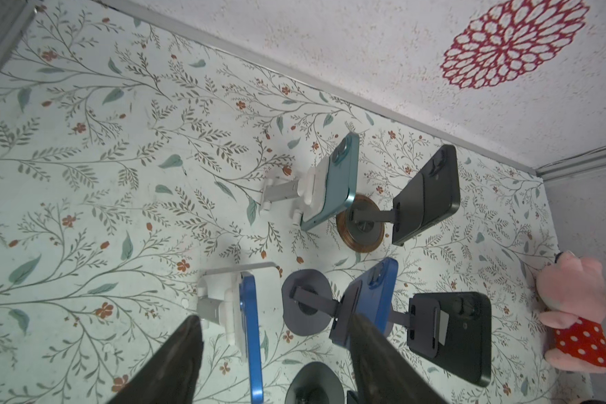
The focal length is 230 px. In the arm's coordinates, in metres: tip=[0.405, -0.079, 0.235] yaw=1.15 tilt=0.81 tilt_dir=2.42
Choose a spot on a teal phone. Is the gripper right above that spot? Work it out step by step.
Teal phone: at (335, 181)
Spot straight below the gripper: (247, 308)
Error right in the picture ≈ 0.089 m
Error up in the picture ≈ 0.101 m
Picture right, in the arm's axes = (cos(yaw), sin(yaw)) = (cos(1.15), sin(1.15)) = (0.408, 0.913)
Picture up, in the arm's axes = (-sin(yaw), cos(yaw)) = (-0.913, 0.408)
Move = error right × picture right + error up × picture up = 0.089 × (0.408, 0.913) + 0.101 × (-0.913, 0.408) = (-0.056, 0.122) m
Target = tip + move = (0.405, -0.079) + (-0.056, 0.122) = (0.349, 0.043) m
Length of the move = √((-0.056)² + 0.122²) = 0.134 m
Lined up (within 0.02 m)? 0.134 ≥ 0.02, so no
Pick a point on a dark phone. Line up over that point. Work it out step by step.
Dark phone: at (427, 200)
Spot straight below the gripper: (247, 308)
Error right in the picture ≈ 0.198 m
Error up in the picture ≈ 0.090 m
Picture right, in the arm's axes = (cos(yaw), sin(yaw)) = (cos(1.15), sin(1.15)) = (0.408, 0.913)
Picture up, in the arm's axes = (-sin(yaw), cos(yaw)) = (-0.913, 0.408)
Move = error right × picture right + error up × picture up = 0.198 × (0.408, 0.913) + 0.090 × (-0.913, 0.408) = (-0.001, 0.217) m
Target = tip + move = (0.405, -0.079) + (-0.001, 0.217) = (0.404, 0.138) m
Length of the move = √((-0.001)² + 0.217²) = 0.217 m
Lined up before moving (within 0.02 m)? 0.217 ≥ 0.02, so no
